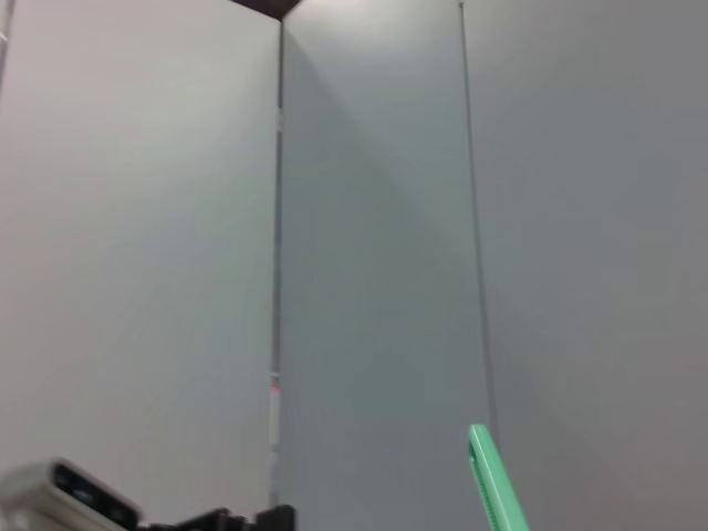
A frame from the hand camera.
1. What's the range from the camera to the point at (329,250)?
37.2 in
2. Which one is closer up, the point at (70,156) or the point at (660,502)?
The point at (660,502)
3. Tell me how far into the scene the point at (324,123) sits, measured from the camera.
40.1 in
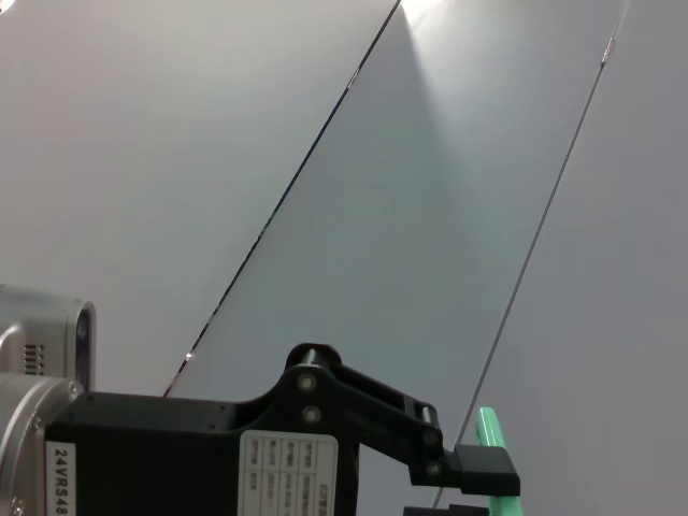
4. What's the range from the camera to the point at (108,110)?
30.6 in
5. Which one is closer up, the point at (1,89) or the point at (610,34)?
The point at (1,89)
6. Tell me how far into the scene the point at (220,72) sits, measured from the camera.
35.0 in
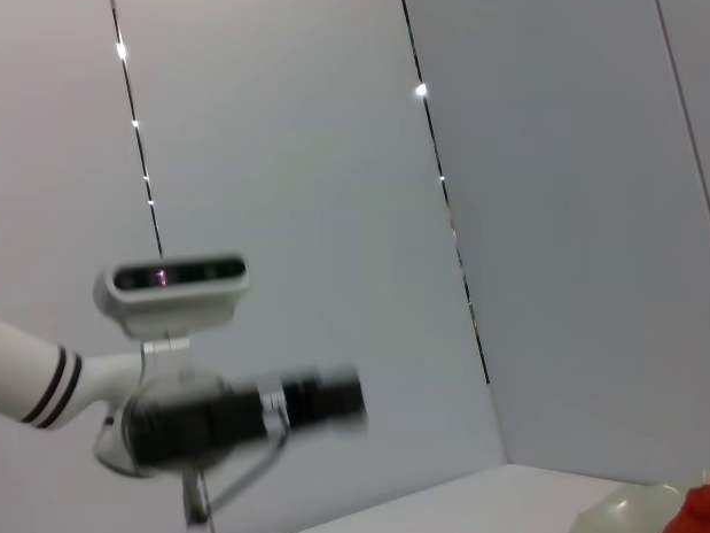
7. What's the range from the camera to the point at (199,56)?
36.8 in
8. Which one is closer up, the point at (116,503) or the point at (397,84)?
The point at (116,503)
9. Tell me how far into the scene the point at (626,177) sits, measured from the camera.
28.1 in
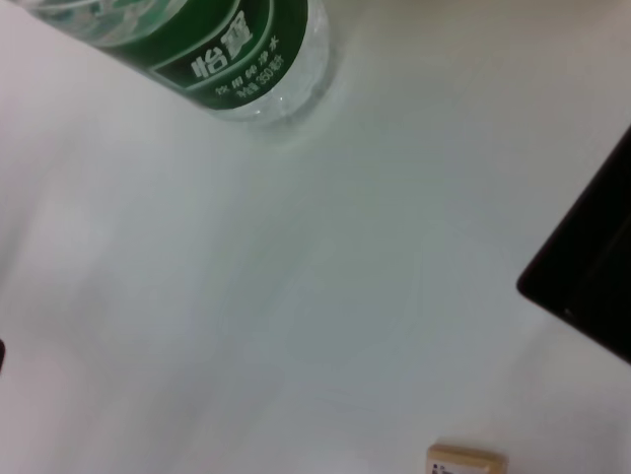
10. What's the range from the camera to the point at (300,424)?
8.6 in
11. Tell me how far into the scene the point at (499,203) sits, measured from the camera.
7.9 in
